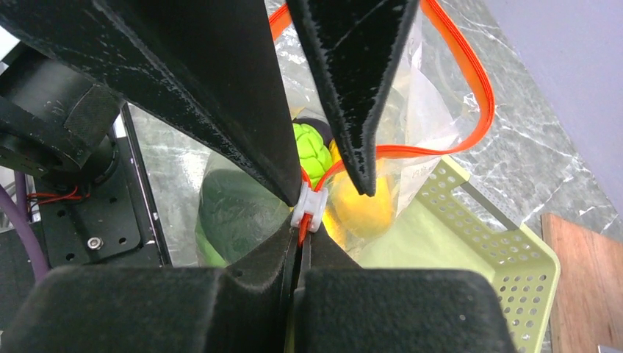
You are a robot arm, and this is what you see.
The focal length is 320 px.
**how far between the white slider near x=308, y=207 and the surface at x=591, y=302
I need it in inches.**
I'd say 21.1 inches.

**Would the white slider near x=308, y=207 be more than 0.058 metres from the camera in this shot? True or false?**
true

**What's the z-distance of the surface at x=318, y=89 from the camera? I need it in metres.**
The surface at x=318, y=89 sits about 0.062 metres away.

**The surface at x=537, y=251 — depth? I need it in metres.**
Roughly 0.362 metres.

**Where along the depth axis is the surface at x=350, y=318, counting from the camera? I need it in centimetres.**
The surface at x=350, y=318 sits about 3.0 centimetres away.

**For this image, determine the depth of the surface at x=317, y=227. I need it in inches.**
Close to 4.5 inches.

